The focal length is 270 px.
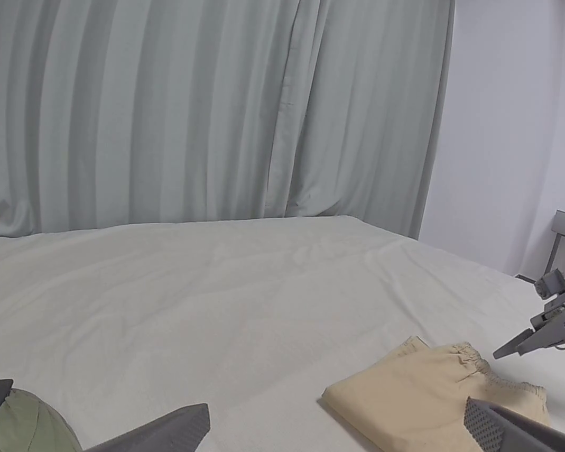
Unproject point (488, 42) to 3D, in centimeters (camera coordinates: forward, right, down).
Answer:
(157.7, 148.6, -151.2)

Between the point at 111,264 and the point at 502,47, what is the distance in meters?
2.663

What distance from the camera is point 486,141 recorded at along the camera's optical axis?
66.97 inches

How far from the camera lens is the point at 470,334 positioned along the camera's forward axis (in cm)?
43.3

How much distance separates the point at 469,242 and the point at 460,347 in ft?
6.331

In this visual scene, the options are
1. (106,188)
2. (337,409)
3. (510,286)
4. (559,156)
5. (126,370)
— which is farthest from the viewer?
(559,156)

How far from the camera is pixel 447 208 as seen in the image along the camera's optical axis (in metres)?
1.948

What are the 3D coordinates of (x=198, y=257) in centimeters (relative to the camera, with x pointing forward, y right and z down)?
(75.8, -23.3, 8.3)

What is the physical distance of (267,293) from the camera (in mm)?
579

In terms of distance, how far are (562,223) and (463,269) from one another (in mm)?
1573

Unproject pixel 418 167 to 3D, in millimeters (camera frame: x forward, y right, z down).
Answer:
(1923, 1006, -473)

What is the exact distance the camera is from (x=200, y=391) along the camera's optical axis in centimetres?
30.0

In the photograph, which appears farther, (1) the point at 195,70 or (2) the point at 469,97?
(2) the point at 469,97

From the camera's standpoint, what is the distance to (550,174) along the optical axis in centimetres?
160.3

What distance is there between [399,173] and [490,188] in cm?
73.4

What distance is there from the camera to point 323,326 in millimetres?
463

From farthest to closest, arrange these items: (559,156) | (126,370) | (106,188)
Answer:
(559,156)
(106,188)
(126,370)

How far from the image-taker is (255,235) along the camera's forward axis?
41.17 inches

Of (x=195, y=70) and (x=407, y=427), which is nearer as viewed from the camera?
(x=407, y=427)

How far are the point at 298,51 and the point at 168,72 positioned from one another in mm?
594

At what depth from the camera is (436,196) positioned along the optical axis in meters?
2.004

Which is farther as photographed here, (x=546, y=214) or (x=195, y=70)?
(x=546, y=214)

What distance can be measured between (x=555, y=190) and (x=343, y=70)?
6.366ft
